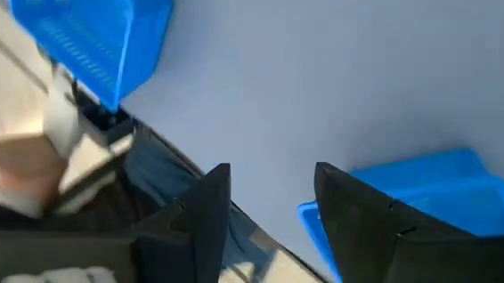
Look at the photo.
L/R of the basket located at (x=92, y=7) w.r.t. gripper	left
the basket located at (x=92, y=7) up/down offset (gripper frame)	65 millimetres up
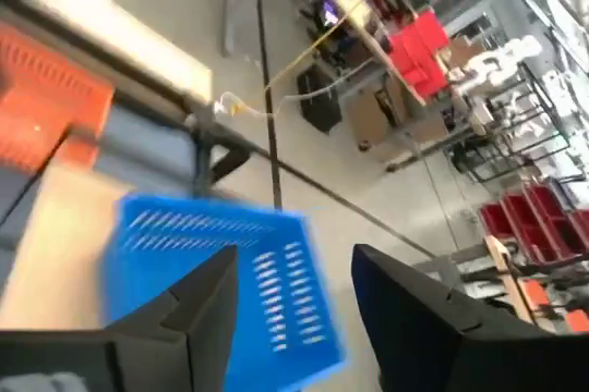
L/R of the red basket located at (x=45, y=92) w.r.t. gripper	left
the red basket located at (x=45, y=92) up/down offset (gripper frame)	31 millimetres up
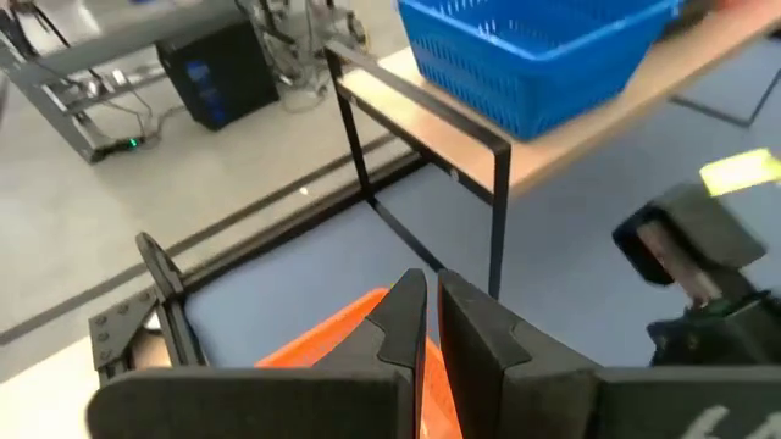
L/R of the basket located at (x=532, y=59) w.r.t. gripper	right
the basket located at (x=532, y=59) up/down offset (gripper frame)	66 millimetres up
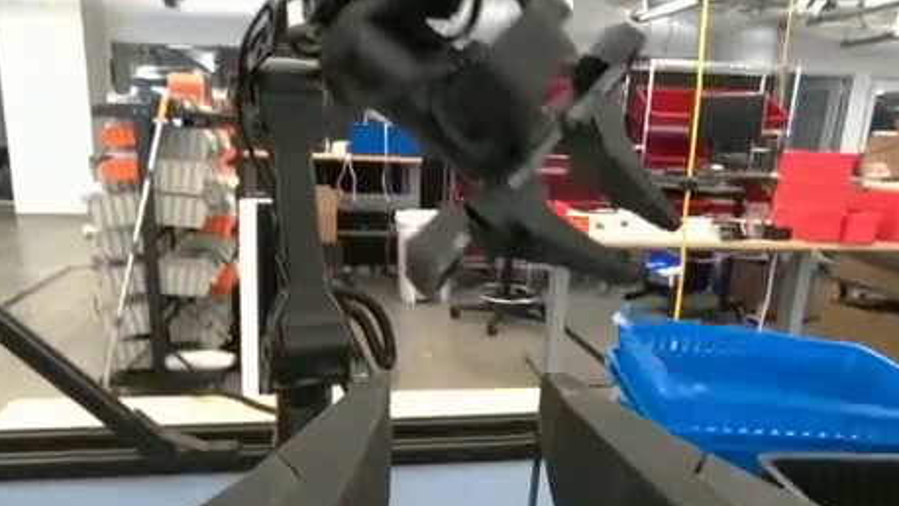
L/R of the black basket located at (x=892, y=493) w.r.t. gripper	right
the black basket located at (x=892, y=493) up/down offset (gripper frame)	115 millimetres down
